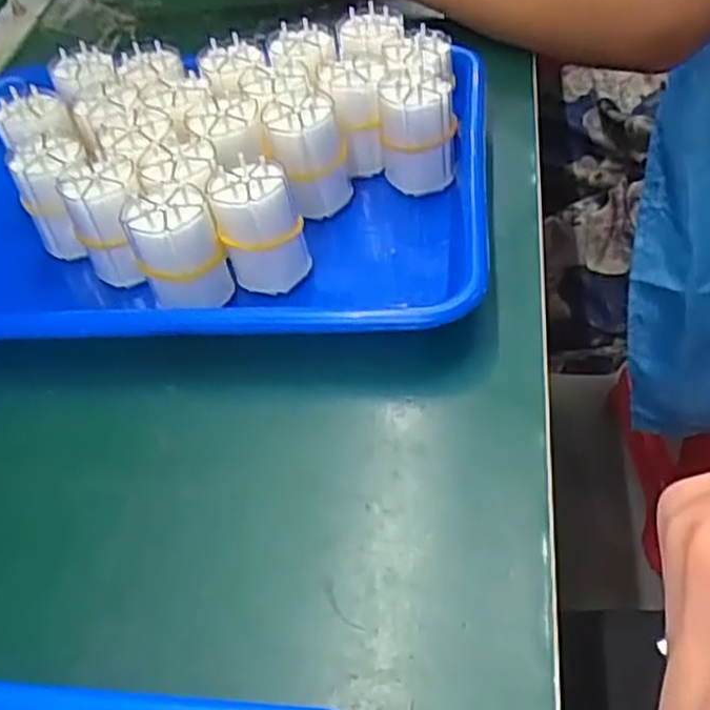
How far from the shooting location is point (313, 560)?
323 mm

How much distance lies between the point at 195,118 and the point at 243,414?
0.16m

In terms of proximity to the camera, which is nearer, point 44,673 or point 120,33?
point 44,673

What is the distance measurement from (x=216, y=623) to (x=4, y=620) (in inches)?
3.46

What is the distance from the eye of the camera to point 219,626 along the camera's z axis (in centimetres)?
31.0

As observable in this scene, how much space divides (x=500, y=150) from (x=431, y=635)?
302 millimetres

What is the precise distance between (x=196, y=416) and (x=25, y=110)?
0.691ft

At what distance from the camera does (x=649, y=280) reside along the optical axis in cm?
69.8

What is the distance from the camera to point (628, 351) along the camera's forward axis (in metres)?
0.76

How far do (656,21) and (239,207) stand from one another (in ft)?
0.98

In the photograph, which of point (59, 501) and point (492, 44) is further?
point (492, 44)

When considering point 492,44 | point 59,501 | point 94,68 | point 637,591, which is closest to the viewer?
point 59,501

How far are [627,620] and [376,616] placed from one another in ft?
0.85

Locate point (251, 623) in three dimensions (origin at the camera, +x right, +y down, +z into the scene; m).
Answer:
(-0.039, 0.102, 0.310)

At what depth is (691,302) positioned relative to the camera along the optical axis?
0.69 metres

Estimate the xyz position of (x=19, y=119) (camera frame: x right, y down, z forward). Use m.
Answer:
(-0.182, -0.128, 0.465)

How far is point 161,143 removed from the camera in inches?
16.90

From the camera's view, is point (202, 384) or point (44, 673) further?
point (202, 384)

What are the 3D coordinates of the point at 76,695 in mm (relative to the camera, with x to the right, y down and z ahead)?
(-91, 111, 268)

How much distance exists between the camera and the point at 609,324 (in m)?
0.74

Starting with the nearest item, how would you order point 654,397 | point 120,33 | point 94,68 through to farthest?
point 94,68
point 120,33
point 654,397

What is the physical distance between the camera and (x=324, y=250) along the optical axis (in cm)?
47.2

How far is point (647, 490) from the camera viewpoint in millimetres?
1095
